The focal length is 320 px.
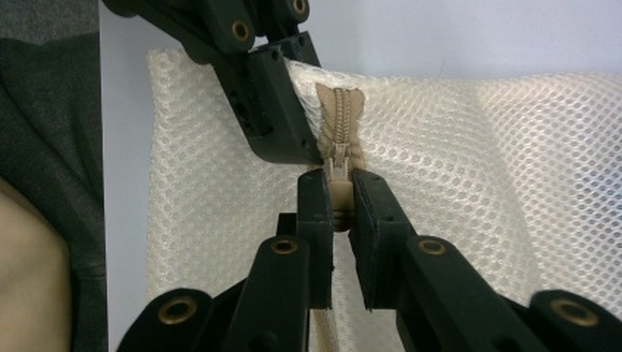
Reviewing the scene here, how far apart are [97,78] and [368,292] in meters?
0.247

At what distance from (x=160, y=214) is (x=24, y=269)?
13.0 centimetres

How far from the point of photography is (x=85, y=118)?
22.3 cm

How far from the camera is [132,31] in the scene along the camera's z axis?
0.156m

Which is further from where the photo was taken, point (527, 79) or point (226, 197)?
point (527, 79)

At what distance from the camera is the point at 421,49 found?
0.579ft

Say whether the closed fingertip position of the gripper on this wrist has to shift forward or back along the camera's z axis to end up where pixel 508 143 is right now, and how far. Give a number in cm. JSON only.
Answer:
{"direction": "forward", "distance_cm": 4.3}

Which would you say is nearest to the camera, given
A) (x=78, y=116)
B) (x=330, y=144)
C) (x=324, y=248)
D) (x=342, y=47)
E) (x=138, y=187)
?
(x=324, y=248)

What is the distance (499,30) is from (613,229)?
0.399 ft

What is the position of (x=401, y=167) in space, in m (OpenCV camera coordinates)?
(0.028, -0.002, 0.100)

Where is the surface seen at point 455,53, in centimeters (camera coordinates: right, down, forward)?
(8.2, -6.9, 17.9)

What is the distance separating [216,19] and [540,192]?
0.159 m

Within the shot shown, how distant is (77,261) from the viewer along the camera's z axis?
0.217 m

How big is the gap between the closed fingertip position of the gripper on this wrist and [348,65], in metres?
0.086

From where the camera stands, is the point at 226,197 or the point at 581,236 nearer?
the point at 226,197

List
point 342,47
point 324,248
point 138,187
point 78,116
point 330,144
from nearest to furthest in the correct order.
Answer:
point 324,248
point 330,144
point 138,187
point 342,47
point 78,116

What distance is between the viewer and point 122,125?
0.147m

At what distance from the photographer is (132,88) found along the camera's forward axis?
0.493 ft

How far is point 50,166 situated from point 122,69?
0.112 m

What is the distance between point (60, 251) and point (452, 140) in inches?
9.47

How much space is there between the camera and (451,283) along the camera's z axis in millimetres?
55

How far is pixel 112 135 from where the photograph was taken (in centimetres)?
14.5

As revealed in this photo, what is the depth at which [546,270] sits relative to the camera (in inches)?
5.88

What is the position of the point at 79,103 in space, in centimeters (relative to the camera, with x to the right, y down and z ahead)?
(-16.2, -5.1, 22.2)

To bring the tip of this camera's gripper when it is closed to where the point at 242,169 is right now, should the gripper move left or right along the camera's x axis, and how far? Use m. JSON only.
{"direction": "left", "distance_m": 0.032}

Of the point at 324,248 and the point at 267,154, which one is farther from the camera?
the point at 267,154

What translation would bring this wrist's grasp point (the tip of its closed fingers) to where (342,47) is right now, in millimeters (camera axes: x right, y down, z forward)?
(8, -75, 57)
